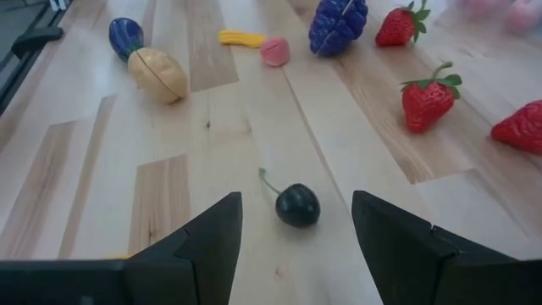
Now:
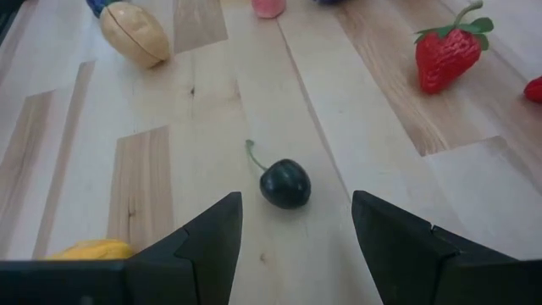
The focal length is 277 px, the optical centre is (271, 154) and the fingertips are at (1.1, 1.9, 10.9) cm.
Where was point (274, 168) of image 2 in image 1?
[288, 191]
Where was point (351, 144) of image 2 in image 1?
[351, 173]
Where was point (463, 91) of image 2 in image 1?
[442, 130]
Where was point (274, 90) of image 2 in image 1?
[282, 126]
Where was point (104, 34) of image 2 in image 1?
[132, 73]
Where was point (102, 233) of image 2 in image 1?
[123, 250]
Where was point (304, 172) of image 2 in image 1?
[314, 194]
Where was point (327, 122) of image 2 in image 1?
[329, 154]
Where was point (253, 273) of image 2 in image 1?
[269, 286]
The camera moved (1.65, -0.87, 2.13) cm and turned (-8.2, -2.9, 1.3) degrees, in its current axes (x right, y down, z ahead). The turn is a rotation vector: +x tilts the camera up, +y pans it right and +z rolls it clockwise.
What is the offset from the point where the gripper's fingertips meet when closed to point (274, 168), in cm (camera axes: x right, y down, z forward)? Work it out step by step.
Match in image 1: (288, 191)
Lens distortion: small
Without the rotation = (288, 191) rotated by (8.2, 2.9, -1.3) degrees = (302, 151)
Disparity in x = 302 - 274 = 28 px
Pixels from centre = 302 - 271 = 31 px
Depth = (focal length * move right - pixels from centre * move ahead) / disparity = (277 * 1.65 - 31 * 2.13) / 28 = (457.05 - 66.03) / 28 = 391.02 / 28 = 14.0 cm
Right of the camera = (x - centre x) * depth / focal length = (274 - 271) * 14.0 / 277 = 0.2 cm
Down from the camera = (y - centre y) * depth / focal length = (168 - 154) * 14.0 / 277 = 0.7 cm
Offset = (right, down, depth) - fingertips = (0.2, 0.7, 14.0) - (1.1, 1.9, 10.9) = (-0.9, -1.2, 3.1) cm
If I closed now, would that point be between the fingertips? no
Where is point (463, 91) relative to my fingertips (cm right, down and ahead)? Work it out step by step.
Match in image 1: (442, 130)
Lens distortion: small
Without the rotation = (442, 130) rotated by (8.2, 2.9, -1.3) degrees = (466, 83)
Disparity in y = 83 - 91 = -8 px, too small to triangulate
Depth by eye ~ 16.4 cm
Right of the camera = (x - centre x) * depth / focal length = (463 - 271) * 16.4 / 277 = 11.4 cm
Down from the camera = (y - centre y) * depth / focal length = (91 - 154) * 16.4 / 277 = -3.7 cm
Offset = (right, down, depth) - fingertips = (11.4, -3.7, 16.4) - (1.1, 1.9, 10.9) = (10.3, -5.6, 5.5) cm
If I closed now, would that point be between the fingertips? no
